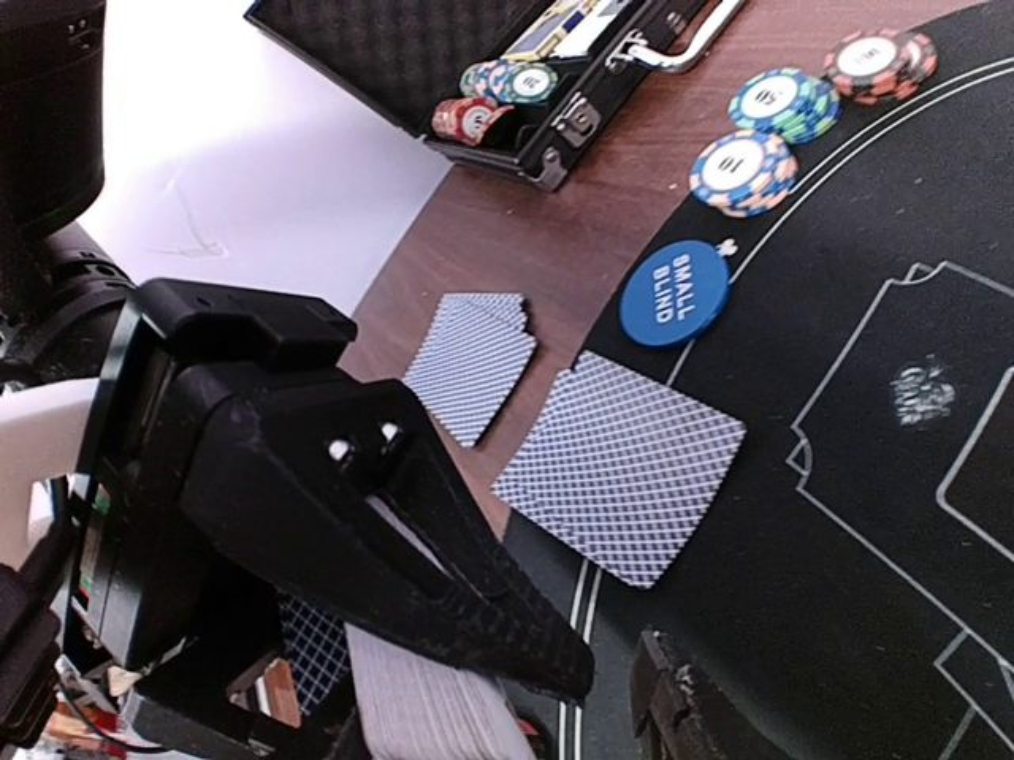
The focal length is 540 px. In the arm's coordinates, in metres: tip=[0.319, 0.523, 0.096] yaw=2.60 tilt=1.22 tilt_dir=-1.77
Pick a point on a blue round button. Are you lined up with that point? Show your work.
Blue round button: pixel (677, 292)
Spot straight below the gripper: (523, 663)
Offset right in the image ≈ 0.024 m
Offset up in the image ≈ 0.136 m
Image right, in the arm's axes = (cos(yaw), sin(yaw)) = (cos(2.60), sin(2.60)) = (-0.857, 0.516)
Image up, in the arm's axes = (-sin(yaw), cos(yaw)) = (-0.516, -0.857)
Move = offset right × image right + offset up × image up = 0.024 × (-0.857, 0.516) + 0.136 × (-0.516, -0.857) = (-0.091, -0.104) m
Goal = tip + move = (0.319, 0.523) + (-0.091, -0.104) = (0.228, 0.419) m
Length of the move = √((-0.091)² + (-0.104)²) = 0.138 m
Lined up (within 0.02 m)? 0.138 ≥ 0.02, so no
